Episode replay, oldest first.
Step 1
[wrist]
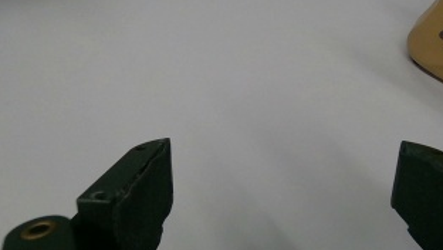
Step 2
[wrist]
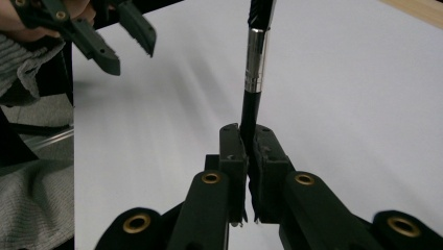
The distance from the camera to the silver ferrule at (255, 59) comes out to 0.075 m.
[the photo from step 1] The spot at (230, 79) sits 0.215 m from the camera.
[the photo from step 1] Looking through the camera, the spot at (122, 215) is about 0.068 m away.
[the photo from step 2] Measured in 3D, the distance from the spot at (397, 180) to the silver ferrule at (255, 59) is 0.199 m.
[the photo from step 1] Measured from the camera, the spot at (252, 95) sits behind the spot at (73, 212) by 0.037 m.
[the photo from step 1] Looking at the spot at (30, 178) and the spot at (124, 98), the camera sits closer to the spot at (30, 178).
